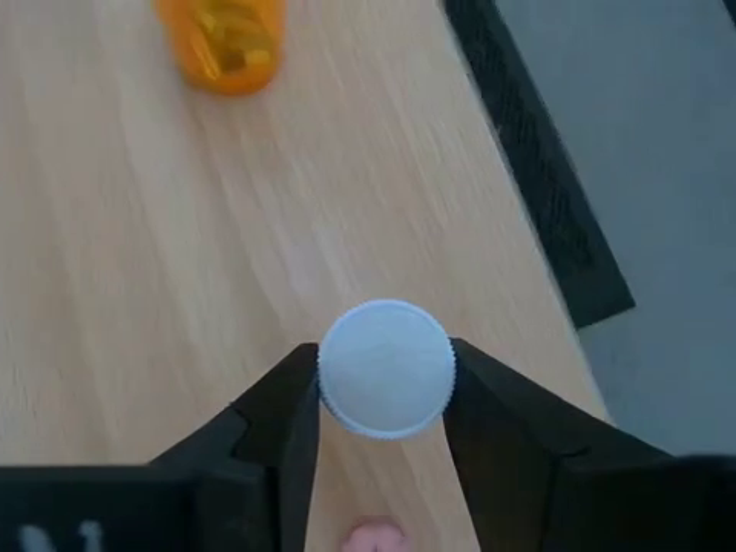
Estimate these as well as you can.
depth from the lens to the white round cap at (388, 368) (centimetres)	9.4
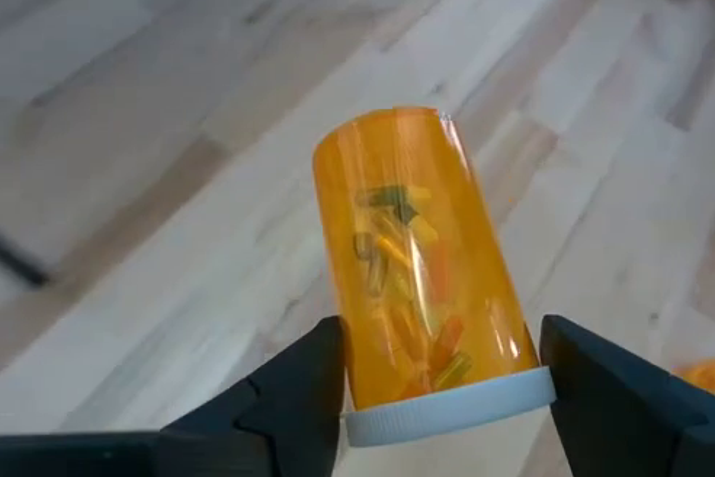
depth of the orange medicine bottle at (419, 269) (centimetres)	9.3
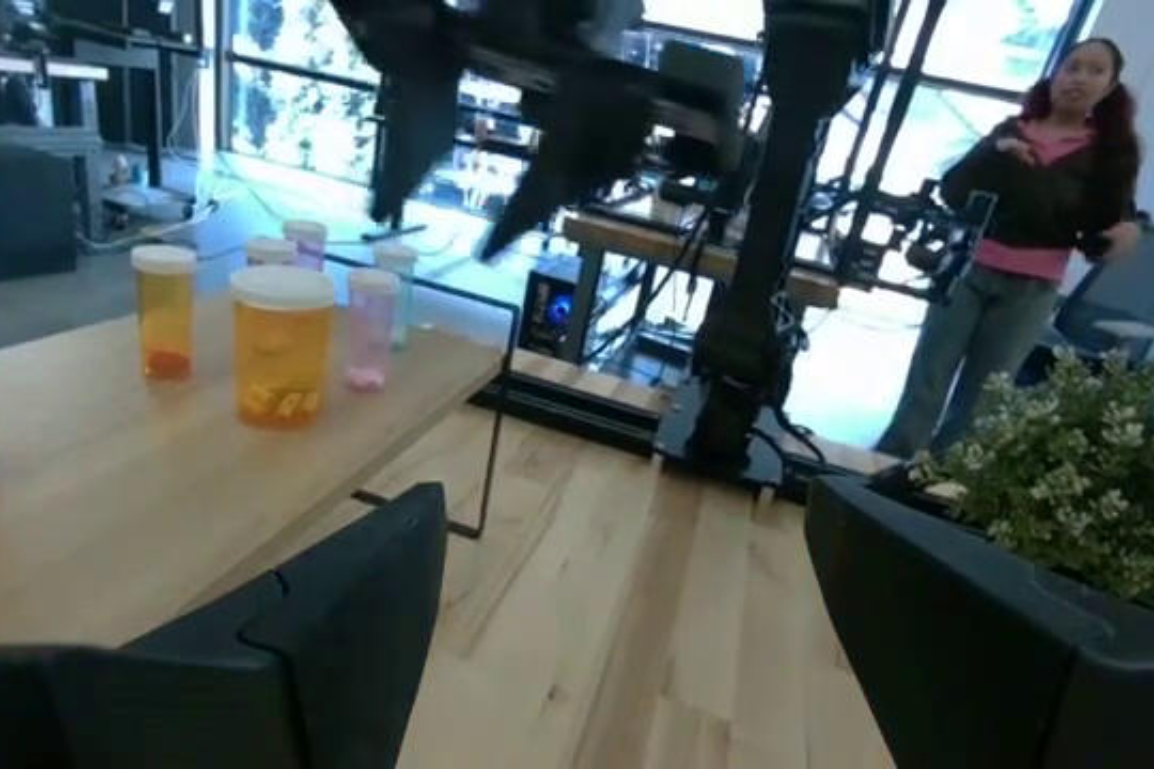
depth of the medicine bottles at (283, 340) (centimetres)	30.0
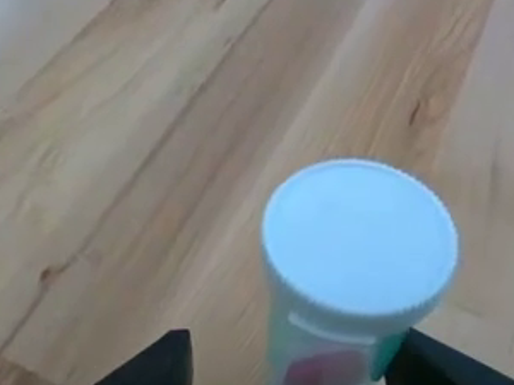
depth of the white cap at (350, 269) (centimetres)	7.3
